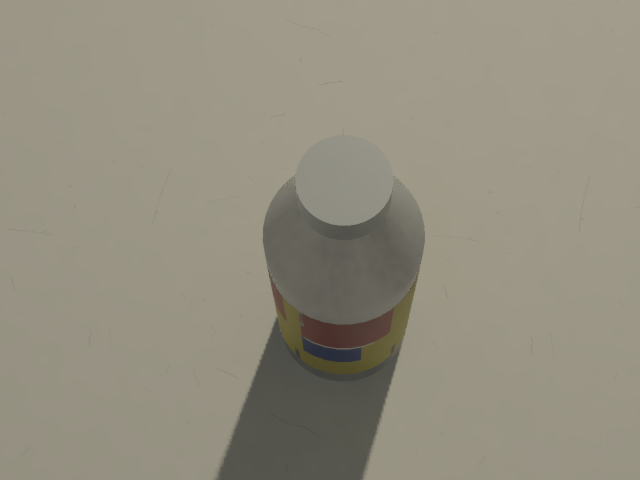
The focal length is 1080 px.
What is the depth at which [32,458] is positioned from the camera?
462mm

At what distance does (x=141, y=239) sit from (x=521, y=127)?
0.186 m

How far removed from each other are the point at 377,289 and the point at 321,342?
0.057m

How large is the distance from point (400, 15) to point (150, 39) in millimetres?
124

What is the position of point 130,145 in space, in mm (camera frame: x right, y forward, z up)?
(-90, 510, 45)

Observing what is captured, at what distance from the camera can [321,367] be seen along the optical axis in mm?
451

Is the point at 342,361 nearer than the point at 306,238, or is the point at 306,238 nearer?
the point at 306,238

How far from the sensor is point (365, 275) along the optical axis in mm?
353

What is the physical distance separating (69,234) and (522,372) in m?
0.214

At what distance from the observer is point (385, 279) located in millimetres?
359

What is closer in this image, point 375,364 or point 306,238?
point 306,238

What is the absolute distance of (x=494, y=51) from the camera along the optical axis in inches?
20.60

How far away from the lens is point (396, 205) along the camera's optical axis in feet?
1.158

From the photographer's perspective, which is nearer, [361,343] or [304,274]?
[304,274]

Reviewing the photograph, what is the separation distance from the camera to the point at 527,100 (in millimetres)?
514

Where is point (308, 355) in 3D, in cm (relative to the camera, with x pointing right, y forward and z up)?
(-0.5, 44.1, -4.7)

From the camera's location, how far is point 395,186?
0.363 metres
